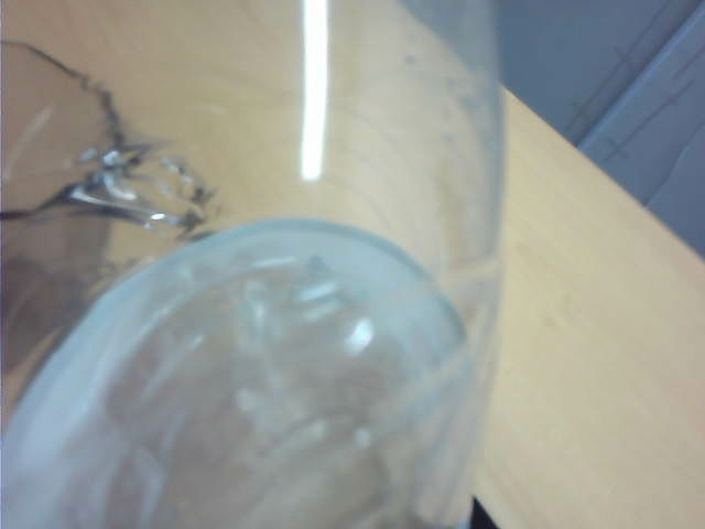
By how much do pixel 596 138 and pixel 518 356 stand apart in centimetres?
149.3

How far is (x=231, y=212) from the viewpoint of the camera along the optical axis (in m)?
0.290

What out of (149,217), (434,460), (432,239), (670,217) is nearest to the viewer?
(434,460)

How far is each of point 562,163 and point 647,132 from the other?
1.224 meters

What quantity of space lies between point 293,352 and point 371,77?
0.282 metres

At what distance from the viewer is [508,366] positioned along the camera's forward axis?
29.2 centimetres

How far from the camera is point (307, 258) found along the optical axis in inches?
11.38

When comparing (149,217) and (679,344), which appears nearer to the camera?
(149,217)

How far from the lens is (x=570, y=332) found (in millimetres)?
329

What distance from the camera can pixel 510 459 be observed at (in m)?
0.254

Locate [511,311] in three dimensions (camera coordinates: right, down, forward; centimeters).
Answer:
(9.8, 3.1, 32.2)

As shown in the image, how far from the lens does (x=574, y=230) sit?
1.333 feet

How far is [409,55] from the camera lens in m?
0.482

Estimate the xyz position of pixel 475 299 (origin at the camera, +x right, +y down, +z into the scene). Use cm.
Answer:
(7.3, 2.3, 31.2)

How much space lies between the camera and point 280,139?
0.342m

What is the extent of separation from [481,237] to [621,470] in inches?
6.44

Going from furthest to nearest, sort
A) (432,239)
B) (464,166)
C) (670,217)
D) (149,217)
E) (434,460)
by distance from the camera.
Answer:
(670,217), (464,166), (432,239), (149,217), (434,460)

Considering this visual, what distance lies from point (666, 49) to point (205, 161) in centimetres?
149.8

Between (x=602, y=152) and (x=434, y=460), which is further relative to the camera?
(x=602, y=152)

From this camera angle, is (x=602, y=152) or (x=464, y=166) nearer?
(x=464, y=166)

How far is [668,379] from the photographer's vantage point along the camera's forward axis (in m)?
0.336

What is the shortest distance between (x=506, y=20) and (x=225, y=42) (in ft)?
4.949

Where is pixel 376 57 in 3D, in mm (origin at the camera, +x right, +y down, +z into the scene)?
(16, -186, 456)
